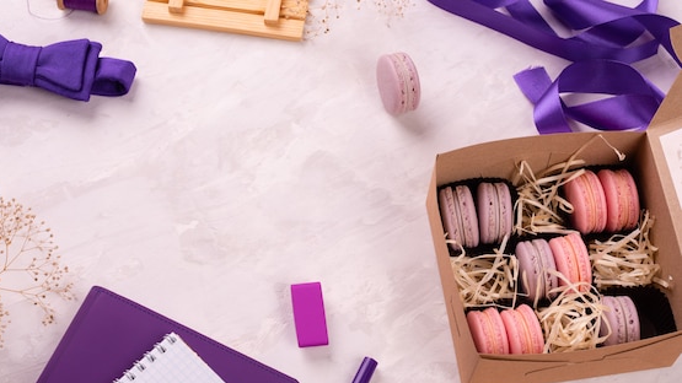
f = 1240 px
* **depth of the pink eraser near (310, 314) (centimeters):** 84.9
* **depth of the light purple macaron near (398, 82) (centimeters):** 86.3
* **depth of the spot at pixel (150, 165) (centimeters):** 87.9
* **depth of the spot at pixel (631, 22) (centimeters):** 91.0
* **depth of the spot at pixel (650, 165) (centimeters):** 84.4
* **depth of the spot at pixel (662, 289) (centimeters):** 84.1
